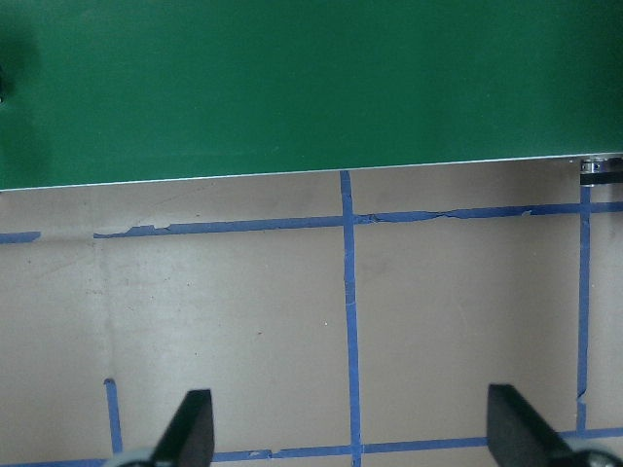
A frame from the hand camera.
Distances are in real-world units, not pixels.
As the crow flies, point 602,440 to point 106,31 is 61.4cm.
Relative to the camera, point 602,440 sits at a depth of 47.2cm.
Measured in 3D, the distance from point 546,360 to point 573,233 is 13.3cm.
